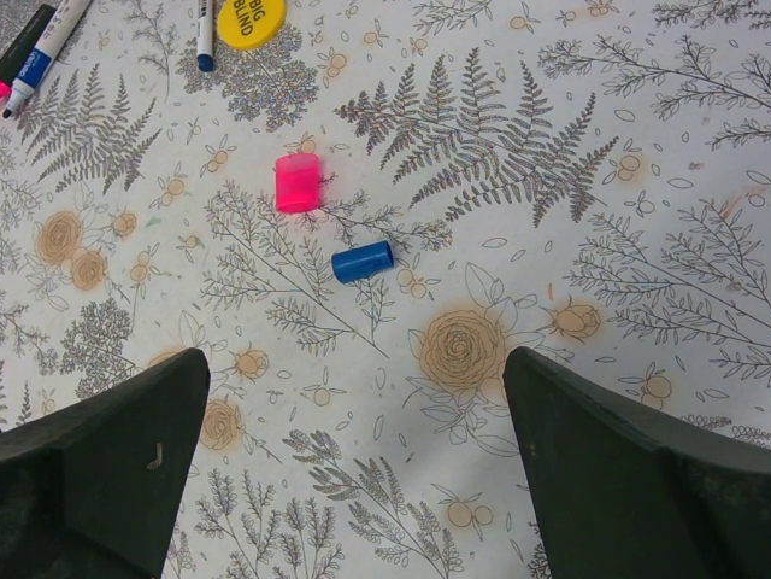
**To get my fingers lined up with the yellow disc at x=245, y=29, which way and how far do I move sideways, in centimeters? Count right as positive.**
-7.6

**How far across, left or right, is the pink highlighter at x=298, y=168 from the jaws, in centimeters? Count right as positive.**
-3.4

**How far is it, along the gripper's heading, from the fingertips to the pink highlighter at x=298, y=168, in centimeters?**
16.6

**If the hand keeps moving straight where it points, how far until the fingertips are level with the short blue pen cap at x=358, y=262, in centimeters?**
10.8

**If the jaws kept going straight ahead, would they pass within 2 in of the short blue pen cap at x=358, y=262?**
No.

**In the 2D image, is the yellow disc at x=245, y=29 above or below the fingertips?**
Above.

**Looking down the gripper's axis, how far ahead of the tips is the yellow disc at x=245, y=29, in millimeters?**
281

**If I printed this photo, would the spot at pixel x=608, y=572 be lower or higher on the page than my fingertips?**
Lower.

